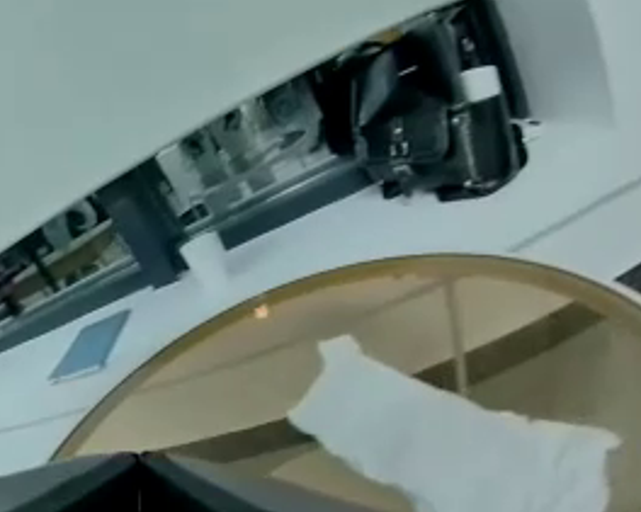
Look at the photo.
[INFO] more remote of the point at column 83, row 37 and the point at column 469, row 418: the point at column 83, row 37
[INFO] tissue position in the image: column 457, row 457
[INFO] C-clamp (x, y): no C-clamp in view
[INFO] true distance the point at column 139, row 95 to the point at column 18, row 326: 0.825 meters
